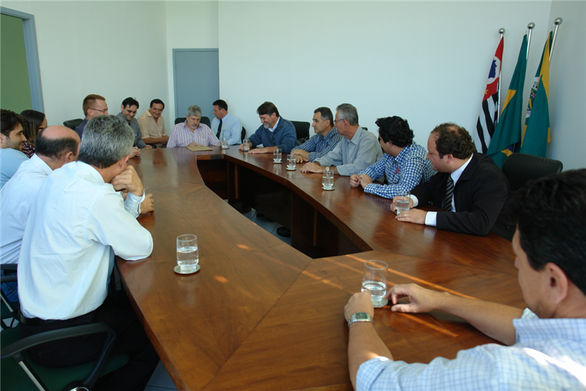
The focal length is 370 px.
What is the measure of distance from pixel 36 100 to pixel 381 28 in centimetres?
468

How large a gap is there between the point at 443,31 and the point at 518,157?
285 centimetres

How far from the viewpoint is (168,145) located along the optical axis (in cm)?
516

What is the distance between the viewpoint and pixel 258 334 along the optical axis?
41.0 inches

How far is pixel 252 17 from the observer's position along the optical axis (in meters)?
6.43

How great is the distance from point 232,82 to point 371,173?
4533 millimetres

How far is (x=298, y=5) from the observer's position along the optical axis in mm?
6008

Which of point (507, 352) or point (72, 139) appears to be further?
point (72, 139)

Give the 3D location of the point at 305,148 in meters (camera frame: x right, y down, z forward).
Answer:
(0.16, -0.59, 4.64)

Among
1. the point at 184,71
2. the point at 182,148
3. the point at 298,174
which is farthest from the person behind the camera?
the point at 184,71

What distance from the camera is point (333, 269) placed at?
147cm

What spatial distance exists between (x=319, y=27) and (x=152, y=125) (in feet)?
10.8

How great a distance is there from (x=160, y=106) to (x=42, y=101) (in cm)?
193

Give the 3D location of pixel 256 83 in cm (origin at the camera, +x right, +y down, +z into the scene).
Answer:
(-66, -200, 663)

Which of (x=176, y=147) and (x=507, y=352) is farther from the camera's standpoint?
(x=176, y=147)

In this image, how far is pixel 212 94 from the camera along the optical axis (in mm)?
7516

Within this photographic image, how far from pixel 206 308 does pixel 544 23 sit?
4986mm

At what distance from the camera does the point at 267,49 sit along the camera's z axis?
6.42 m

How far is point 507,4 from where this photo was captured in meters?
4.37

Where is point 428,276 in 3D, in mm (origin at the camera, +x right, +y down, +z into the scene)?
(513, 309, 1406)

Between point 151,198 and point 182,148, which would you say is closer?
point 151,198

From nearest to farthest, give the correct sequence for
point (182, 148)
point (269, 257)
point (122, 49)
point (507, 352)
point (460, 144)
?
point (507, 352) → point (269, 257) → point (460, 144) → point (182, 148) → point (122, 49)

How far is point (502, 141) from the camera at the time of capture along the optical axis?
433cm
